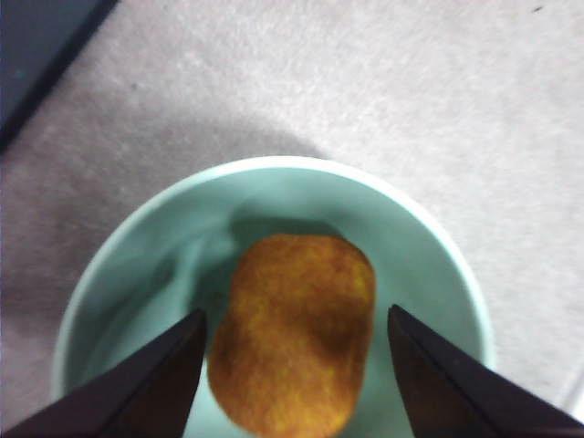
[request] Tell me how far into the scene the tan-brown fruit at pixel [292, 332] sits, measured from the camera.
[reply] ~125 mm
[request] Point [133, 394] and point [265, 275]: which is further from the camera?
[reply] point [265, 275]
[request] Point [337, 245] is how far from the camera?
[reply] ~139 mm
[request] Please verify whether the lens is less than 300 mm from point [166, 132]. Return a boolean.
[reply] true
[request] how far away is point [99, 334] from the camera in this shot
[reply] ~124 mm
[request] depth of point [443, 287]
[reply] ~133 mm
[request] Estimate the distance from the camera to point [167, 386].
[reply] ~93 mm
